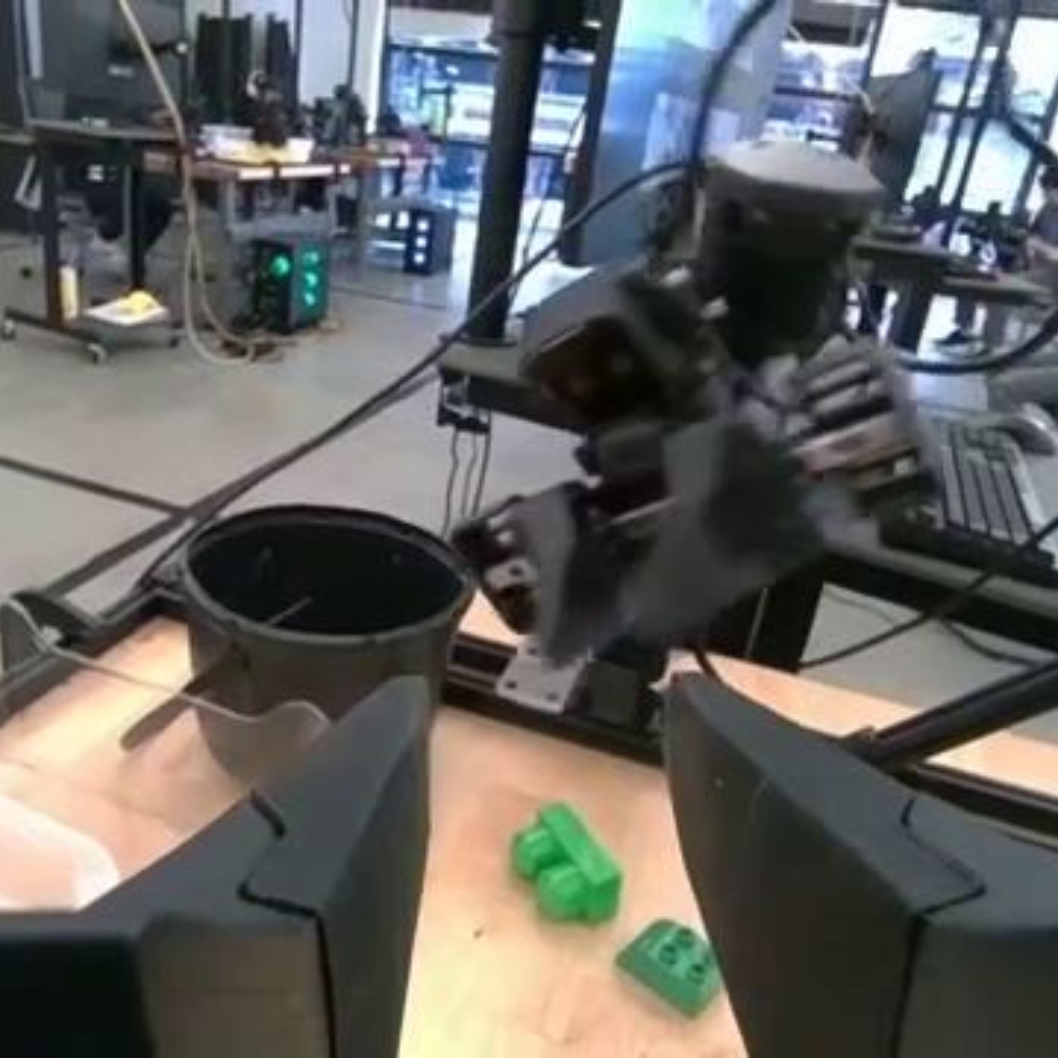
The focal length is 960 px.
the small studded green brick at (559, 862) how wide
In centimetres, please. 4.4
How long is it, the small studded green brick at (559, 862)? In centimetres, please. 6.5
